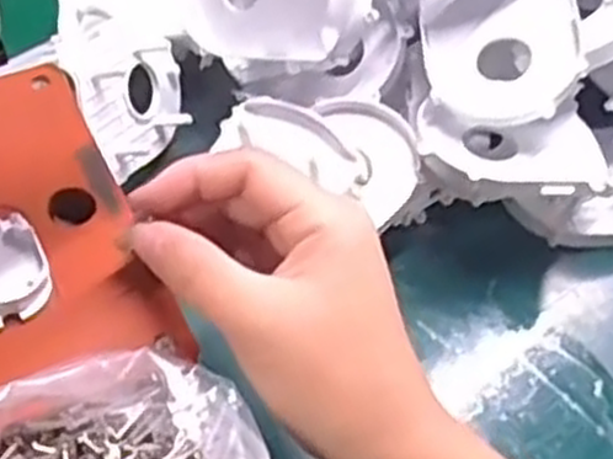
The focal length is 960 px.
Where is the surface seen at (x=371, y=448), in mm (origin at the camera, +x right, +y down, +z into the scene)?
(20, 67, 296)

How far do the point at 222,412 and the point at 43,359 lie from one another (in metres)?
0.067

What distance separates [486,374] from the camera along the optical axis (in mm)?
411

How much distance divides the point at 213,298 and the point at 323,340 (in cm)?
3.6

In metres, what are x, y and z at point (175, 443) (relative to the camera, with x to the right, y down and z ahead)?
(-0.040, 0.065, 0.291)

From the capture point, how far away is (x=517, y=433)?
0.396 meters

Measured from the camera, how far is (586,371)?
0.418 metres

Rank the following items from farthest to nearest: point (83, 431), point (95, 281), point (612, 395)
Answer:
1. point (612, 395)
2. point (95, 281)
3. point (83, 431)

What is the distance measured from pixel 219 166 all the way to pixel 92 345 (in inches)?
2.94

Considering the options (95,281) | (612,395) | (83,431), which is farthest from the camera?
(612,395)

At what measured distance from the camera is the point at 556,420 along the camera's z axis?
1.319 ft

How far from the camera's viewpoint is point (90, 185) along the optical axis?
35.5 cm

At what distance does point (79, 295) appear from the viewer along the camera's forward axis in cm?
32.7

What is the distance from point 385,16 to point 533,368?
0.171 meters

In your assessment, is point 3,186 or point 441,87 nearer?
point 3,186

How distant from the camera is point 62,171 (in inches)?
14.10

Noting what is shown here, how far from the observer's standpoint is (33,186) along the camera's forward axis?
13.84 inches

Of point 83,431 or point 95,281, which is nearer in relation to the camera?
point 83,431

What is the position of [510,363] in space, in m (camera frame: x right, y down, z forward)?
(0.085, 0.056, 0.412)

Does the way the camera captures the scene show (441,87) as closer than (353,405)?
No

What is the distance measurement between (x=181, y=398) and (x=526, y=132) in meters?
0.206

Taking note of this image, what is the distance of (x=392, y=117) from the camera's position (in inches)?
16.96

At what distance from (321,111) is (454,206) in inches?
3.00
